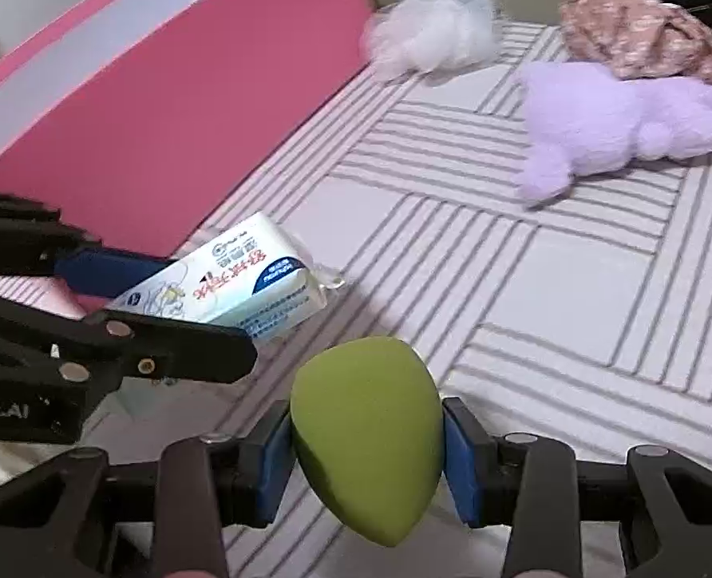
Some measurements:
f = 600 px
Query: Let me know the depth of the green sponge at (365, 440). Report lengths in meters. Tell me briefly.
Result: The camera sees the green sponge at (365, 440) at a depth of 0.133 m.
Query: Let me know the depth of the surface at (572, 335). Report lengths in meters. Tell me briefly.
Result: The camera sees the surface at (572, 335) at a depth of 0.209 m.
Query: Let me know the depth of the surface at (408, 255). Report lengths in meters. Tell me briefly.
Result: The camera sees the surface at (408, 255) at a depth of 0.261 m.
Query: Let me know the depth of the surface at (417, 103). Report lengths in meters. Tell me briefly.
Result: The camera sees the surface at (417, 103) at a depth of 0.343 m.
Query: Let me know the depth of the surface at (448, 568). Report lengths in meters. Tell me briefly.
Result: The camera sees the surface at (448, 568) at a depth of 0.165 m.
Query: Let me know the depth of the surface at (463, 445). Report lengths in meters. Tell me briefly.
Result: The camera sees the surface at (463, 445) at a depth of 0.117 m.
